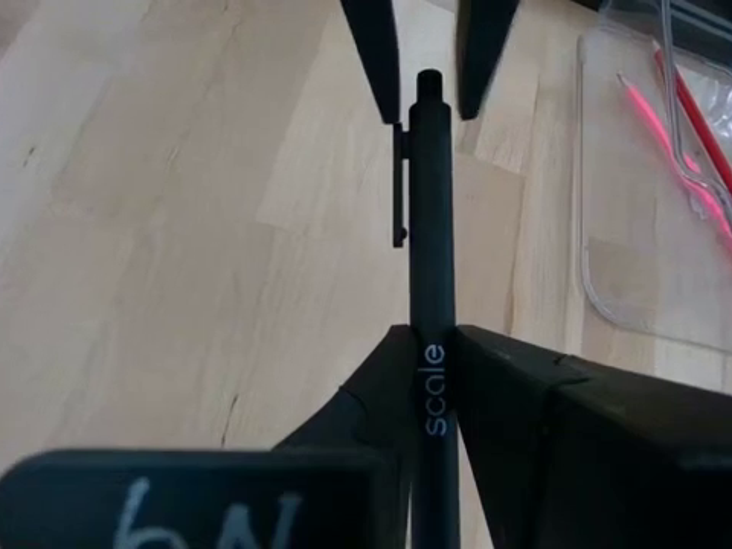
### Which one's nearer, the spot at column 543, row 452 or the spot at column 441, row 388?
the spot at column 543, row 452

### Given 500 mm, is the spot at column 165, row 377 nearer the camera than that? (yes/no)
yes

### which is nearer, the spot at column 481, row 421 or the spot at column 593, row 357
the spot at column 481, row 421

### Identify the one closer to the camera: the spot at column 629, row 93 or the spot at column 505, row 378.
the spot at column 505, row 378

